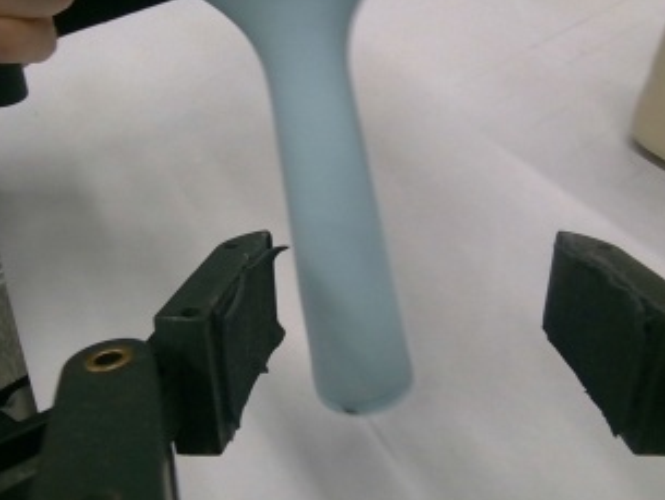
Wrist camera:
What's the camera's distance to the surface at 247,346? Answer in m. 0.088 meters.
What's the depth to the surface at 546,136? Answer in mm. 255 millimeters.
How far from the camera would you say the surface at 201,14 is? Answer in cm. 40.7 centimeters.
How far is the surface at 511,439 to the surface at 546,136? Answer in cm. 17.1 centimeters.
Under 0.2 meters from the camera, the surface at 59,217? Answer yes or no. No.
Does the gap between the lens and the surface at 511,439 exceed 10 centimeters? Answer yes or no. Yes.
